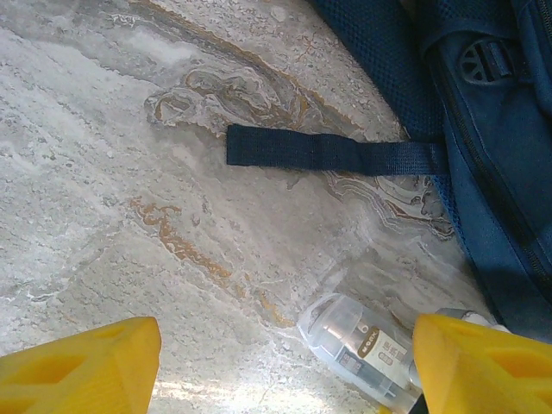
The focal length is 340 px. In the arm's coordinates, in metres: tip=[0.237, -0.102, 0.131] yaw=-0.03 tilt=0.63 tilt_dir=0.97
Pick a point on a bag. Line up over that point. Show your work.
Bag: pixel (486, 153)
Where the gripper would land: (213, 280)
Gap right in the picture ≈ 0.165 m
Gap up in the picture ≈ 0.079 m
Picture right, in the arm's axes = (cos(yaw), sin(yaw)) = (cos(-0.03), sin(-0.03)) = (1.000, -0.030)
Picture up, in the arm's axes = (-sin(yaw), cos(yaw)) = (0.030, 1.000)
Move = gap right × picture right + gap up × picture up = 0.165 × (1.000, -0.030) + 0.079 × (0.030, 1.000) = (0.167, 0.074) m
Target = tip + move = (0.237, -0.102) + (0.167, 0.074) = (0.404, -0.028) m
Distance to move = √(0.167² + 0.074²) = 0.183 m
Already lined up (within 0.02 m)? 0.183 ≥ 0.02, so no
